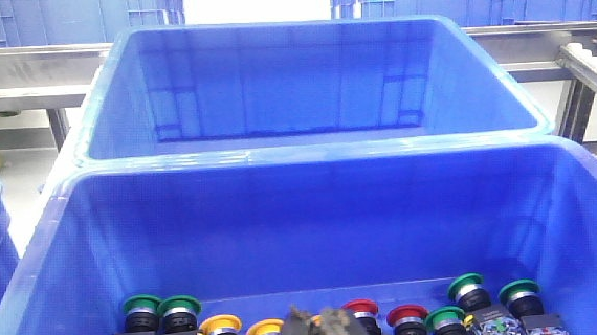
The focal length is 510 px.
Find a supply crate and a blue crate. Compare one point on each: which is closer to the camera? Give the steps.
Supply crate: pixel (182, 93), depth ≈ 70.8 cm
Blue crate: pixel (259, 236), depth ≈ 46.3 cm
Compare the depths: 46.3 < 70.8
Closer to the camera: blue crate
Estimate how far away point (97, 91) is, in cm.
52.1
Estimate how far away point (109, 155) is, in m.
0.50
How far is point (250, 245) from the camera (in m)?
0.47
